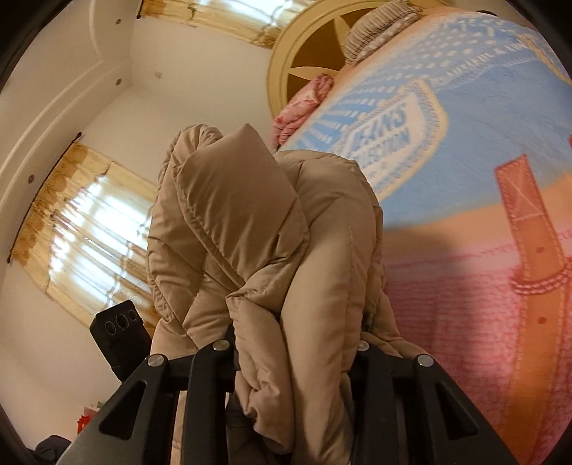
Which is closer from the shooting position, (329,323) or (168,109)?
(329,323)

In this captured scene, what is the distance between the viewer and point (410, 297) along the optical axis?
0.178 m

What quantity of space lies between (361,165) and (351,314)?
0.377 metres

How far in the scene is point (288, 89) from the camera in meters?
1.483

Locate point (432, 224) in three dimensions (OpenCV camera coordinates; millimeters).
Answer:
(151, -23, 195)

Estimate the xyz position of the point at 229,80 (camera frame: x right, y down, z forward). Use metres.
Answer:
(-0.549, -1.534, 1.560)

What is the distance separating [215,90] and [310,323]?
2.365m

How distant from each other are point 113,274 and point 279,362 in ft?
6.425

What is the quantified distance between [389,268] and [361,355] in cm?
17.3

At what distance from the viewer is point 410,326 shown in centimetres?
16.2

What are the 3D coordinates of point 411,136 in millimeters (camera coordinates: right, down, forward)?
(202, -181, 287)

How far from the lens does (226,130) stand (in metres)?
2.152

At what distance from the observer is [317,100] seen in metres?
1.072

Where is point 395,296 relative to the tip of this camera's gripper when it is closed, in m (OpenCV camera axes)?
(0.104, 0.013, 0.066)

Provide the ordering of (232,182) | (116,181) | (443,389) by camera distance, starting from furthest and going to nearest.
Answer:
(116,181), (232,182), (443,389)

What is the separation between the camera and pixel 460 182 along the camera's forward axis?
182 millimetres

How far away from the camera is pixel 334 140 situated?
1.888 ft

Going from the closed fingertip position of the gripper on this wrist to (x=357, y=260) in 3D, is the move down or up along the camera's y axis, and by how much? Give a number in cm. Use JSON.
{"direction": "up", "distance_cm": 3.1}

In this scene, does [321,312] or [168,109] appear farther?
[168,109]

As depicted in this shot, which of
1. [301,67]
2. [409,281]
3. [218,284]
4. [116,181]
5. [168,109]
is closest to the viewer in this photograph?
[218,284]

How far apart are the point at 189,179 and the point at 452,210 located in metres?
0.235

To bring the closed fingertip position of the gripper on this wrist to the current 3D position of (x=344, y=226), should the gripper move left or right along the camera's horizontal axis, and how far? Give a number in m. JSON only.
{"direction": "right", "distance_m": 0.022}

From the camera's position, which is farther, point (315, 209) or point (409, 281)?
point (409, 281)

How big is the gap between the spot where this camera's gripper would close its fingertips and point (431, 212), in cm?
19.2

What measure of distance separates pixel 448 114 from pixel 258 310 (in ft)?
1.199

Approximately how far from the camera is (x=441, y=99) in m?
0.239

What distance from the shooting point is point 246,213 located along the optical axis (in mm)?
89
